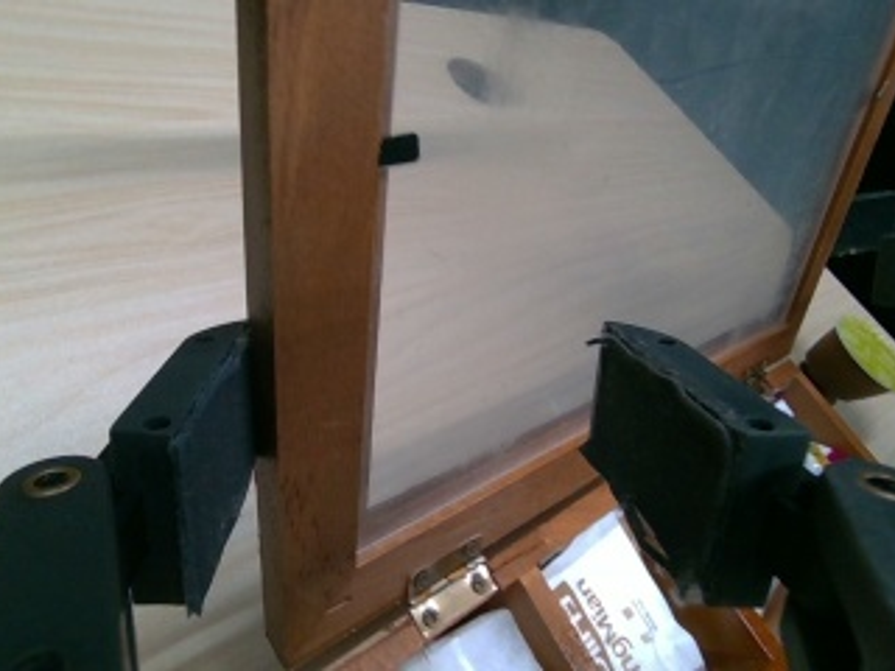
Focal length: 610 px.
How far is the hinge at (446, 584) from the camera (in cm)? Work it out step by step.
True size: about 1.3 cm
Edge pixels: (435, 565), (465, 615)
Size in pixels = sqrt((465 - 435)^2 + (615 - 565)^2) = 58 px
Distance = focal length * true size / size in pixels = 610 * 1.3 / 58 = 13.7 cm
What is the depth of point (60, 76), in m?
0.250
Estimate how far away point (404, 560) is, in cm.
13.8
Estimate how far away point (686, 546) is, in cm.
7.5
